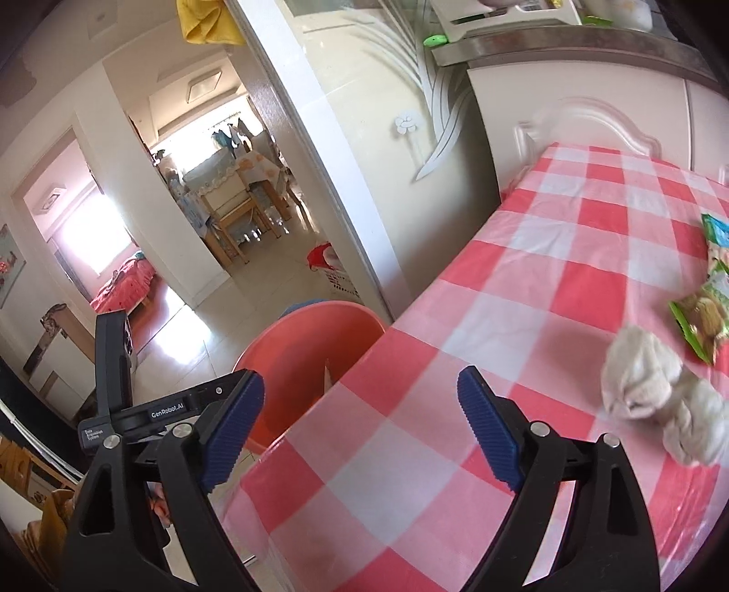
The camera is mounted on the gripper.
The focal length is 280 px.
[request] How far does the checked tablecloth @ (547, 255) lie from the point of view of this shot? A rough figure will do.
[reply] 19 cm
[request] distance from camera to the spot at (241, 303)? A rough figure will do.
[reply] 173 cm
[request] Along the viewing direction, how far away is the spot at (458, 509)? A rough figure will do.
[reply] 10 cm
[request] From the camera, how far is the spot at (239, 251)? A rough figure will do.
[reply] 214 cm
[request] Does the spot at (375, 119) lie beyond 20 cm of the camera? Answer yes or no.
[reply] Yes
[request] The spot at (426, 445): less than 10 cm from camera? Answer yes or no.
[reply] No
